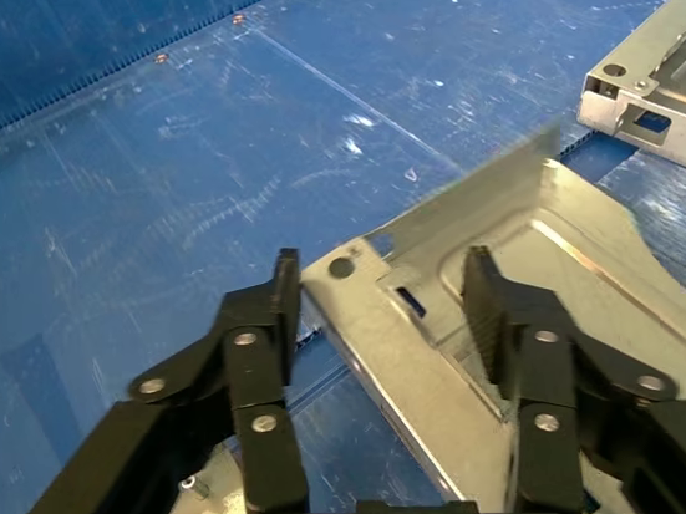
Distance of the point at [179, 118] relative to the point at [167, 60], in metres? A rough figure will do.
0.05 metres

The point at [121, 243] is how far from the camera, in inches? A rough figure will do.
8 inches

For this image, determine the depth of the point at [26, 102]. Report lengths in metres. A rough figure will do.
0.26 metres

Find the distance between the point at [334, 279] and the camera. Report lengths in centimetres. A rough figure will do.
16 centimetres

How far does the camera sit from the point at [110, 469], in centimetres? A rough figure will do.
8 centimetres

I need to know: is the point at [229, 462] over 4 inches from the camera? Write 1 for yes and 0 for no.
1

